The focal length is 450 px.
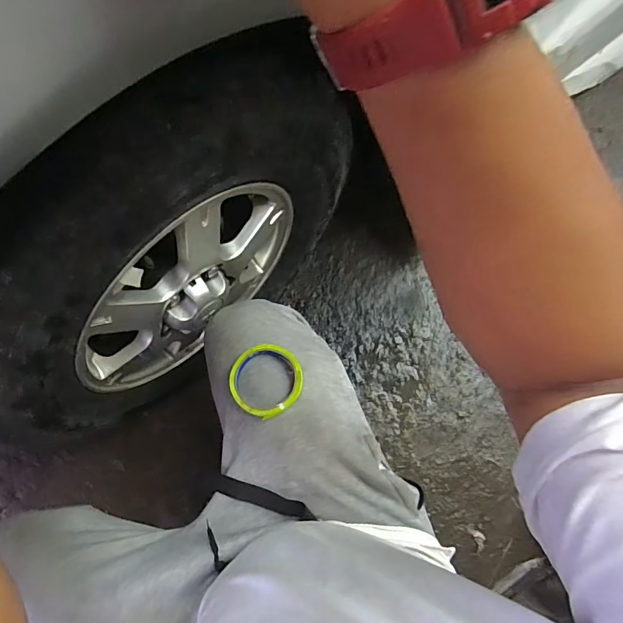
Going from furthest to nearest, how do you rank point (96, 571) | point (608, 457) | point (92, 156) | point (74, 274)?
point (96, 571), point (74, 274), point (92, 156), point (608, 457)

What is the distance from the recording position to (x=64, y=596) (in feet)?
1.585

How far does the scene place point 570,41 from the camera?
2.558 ft

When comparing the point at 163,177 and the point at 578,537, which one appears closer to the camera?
the point at 578,537

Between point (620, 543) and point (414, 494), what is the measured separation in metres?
0.379

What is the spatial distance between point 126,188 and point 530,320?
314mm

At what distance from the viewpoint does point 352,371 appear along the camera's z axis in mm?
904

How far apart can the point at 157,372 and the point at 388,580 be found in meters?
0.530

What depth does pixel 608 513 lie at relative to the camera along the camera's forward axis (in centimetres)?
20.7

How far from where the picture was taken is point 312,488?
52.7cm

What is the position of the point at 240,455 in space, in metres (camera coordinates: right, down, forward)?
(-0.095, 0.191, 0.562)

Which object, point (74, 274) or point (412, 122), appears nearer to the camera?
point (412, 122)

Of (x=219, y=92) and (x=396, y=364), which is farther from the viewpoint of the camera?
(x=396, y=364)

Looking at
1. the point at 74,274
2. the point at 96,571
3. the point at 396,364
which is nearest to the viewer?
the point at 74,274

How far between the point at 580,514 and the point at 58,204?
393 millimetres

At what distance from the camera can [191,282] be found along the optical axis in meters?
0.591

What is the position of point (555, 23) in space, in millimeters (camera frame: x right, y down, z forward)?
(348, -409, 770)

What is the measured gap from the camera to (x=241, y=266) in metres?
0.663

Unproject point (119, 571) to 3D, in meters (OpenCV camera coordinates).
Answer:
(-0.245, 0.332, 0.503)

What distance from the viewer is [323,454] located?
0.532m

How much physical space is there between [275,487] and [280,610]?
0.192 meters

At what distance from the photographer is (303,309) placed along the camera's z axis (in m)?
0.933

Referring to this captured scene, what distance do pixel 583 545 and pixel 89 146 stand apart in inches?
15.58
